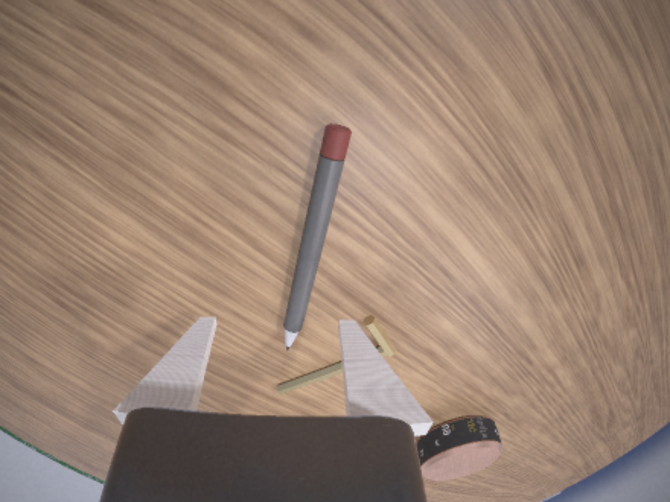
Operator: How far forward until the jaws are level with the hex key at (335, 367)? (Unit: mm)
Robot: Close to 28mm.
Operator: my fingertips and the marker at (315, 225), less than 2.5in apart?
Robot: yes
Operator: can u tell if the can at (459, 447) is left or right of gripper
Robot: It's right for the can at (459, 447).
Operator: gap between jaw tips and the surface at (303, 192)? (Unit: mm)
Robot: The gap is 62mm.
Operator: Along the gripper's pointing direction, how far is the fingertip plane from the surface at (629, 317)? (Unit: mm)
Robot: 30mm from the fingertips.
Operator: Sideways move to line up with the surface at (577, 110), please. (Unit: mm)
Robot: 149mm to the right to line up with the surface at (577, 110).
